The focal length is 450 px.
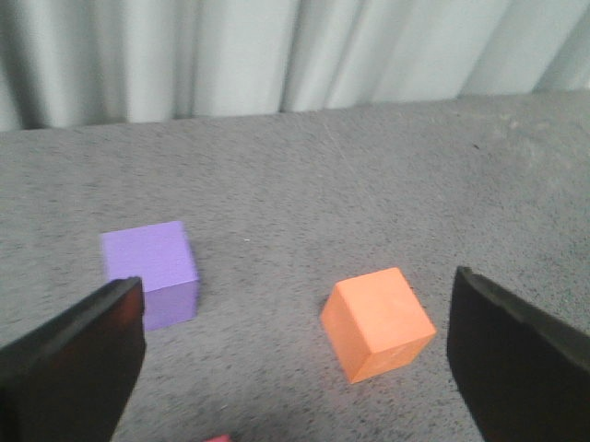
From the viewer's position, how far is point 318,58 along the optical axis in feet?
1.864

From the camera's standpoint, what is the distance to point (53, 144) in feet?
1.616

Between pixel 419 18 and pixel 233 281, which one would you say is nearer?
pixel 233 281

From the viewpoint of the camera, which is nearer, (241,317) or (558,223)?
(241,317)

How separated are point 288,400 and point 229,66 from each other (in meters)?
0.378

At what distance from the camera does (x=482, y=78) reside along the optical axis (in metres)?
0.736

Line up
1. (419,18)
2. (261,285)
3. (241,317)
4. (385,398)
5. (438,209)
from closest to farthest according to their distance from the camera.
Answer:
(385,398)
(241,317)
(261,285)
(438,209)
(419,18)

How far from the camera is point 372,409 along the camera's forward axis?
35.8 cm

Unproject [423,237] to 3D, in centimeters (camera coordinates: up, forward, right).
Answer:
(-4.0, 50.0, 14.1)

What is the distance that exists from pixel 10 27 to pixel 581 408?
0.544 meters

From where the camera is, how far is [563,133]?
708mm

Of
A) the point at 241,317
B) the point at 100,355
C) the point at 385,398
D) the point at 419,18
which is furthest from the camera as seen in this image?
the point at 419,18

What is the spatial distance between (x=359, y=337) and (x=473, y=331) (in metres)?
0.262

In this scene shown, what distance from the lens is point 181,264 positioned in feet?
1.137

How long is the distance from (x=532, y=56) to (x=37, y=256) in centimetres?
74.1

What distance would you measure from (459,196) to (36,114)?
1.669 feet

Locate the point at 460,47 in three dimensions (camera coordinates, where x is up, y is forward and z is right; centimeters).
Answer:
(21.8, 64.9, 23.5)

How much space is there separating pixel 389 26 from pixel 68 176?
418 millimetres

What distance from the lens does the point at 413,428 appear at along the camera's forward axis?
35.3 centimetres

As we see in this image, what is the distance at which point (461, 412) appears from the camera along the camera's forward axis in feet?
1.213

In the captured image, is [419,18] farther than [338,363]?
Yes

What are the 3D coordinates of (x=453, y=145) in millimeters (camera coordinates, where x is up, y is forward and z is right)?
(77, 632, 219)

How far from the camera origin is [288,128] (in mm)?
589
